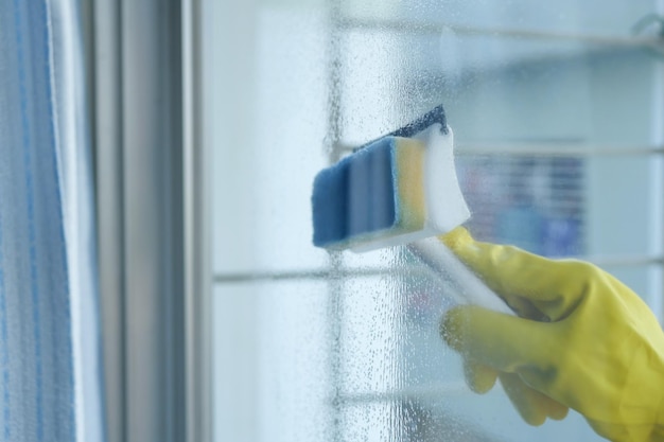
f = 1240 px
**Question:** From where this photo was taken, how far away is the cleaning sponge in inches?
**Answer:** The camera sees the cleaning sponge at a depth of 39.3 in.

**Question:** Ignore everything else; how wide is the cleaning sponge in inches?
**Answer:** The width across the cleaning sponge works out to 3.0 in.

